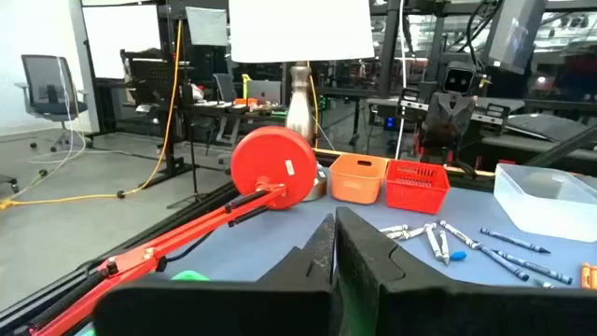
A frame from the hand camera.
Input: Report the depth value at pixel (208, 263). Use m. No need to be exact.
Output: Somewhere near 0.39 meters.
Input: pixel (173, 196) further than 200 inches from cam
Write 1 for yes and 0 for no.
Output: 0
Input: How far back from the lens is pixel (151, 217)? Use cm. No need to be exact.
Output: Pixel (151, 217) sits about 215 centimeters away.
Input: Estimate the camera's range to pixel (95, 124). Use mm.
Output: Close to 3810 millimeters.
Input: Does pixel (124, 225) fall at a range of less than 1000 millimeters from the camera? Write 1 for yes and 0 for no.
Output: 0
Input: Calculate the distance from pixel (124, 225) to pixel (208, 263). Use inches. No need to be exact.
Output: roughly 78 inches
